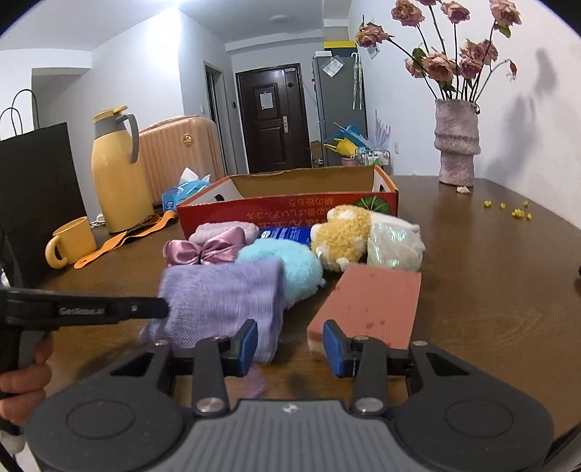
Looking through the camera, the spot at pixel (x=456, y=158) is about 584 mm away.
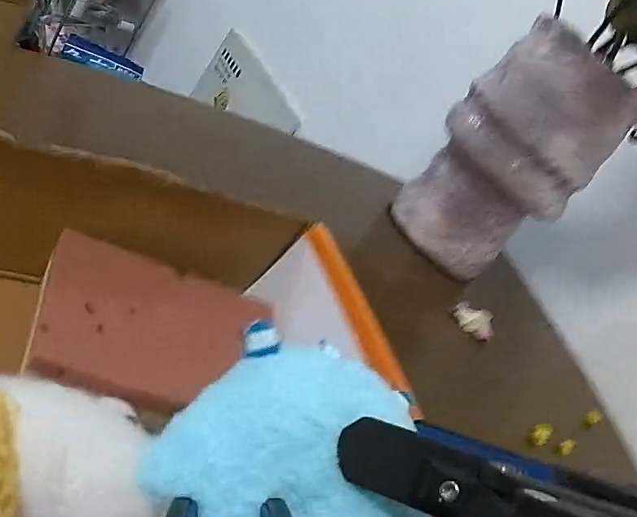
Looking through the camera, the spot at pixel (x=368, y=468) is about 145 mm away.
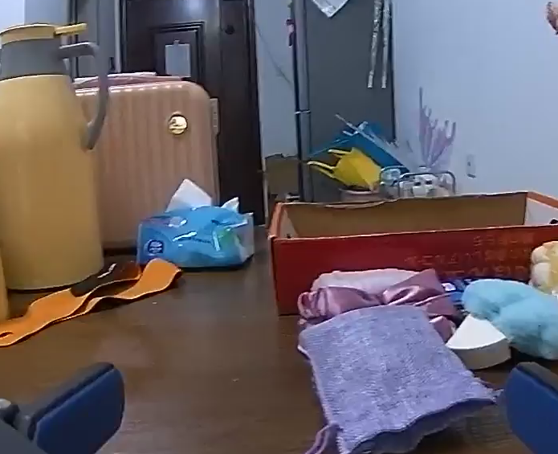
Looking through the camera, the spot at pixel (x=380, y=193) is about 2755 mm away.
